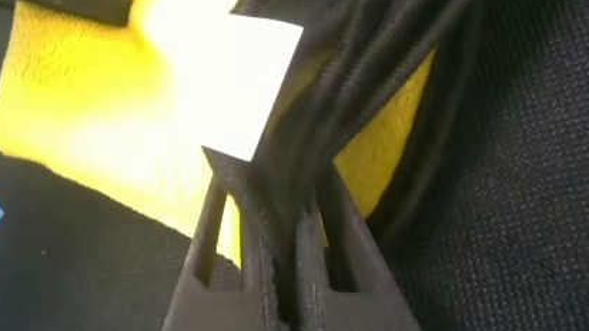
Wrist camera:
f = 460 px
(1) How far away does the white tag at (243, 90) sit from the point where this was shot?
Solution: 9.7 centimetres.
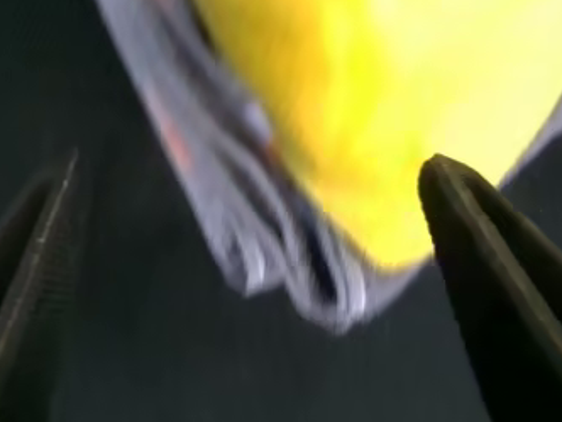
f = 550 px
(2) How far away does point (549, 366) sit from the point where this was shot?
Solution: 8.0 centimetres.
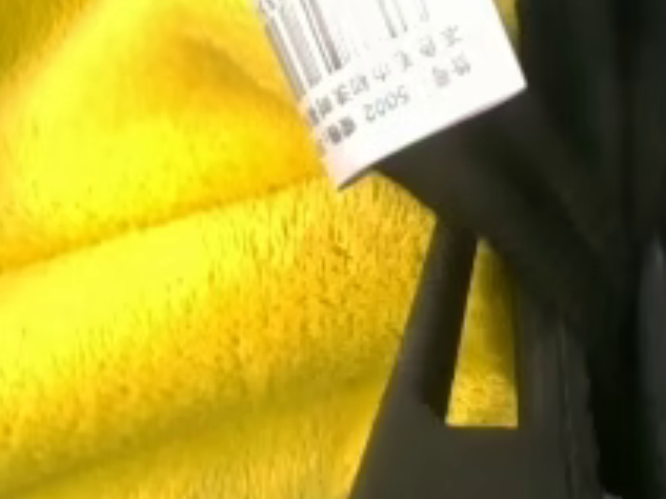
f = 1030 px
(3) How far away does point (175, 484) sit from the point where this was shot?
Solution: 14.8 centimetres.
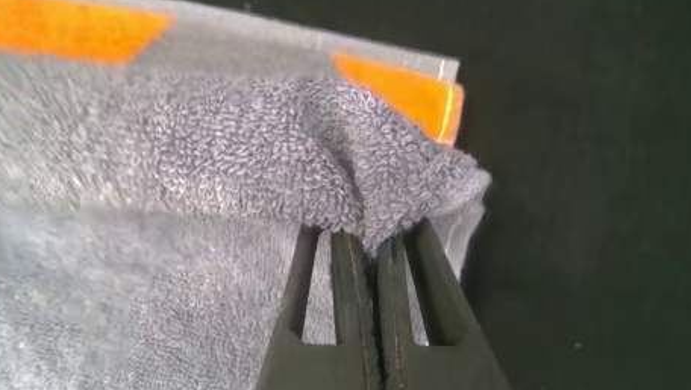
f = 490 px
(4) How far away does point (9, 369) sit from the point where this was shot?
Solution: 16.4 centimetres.
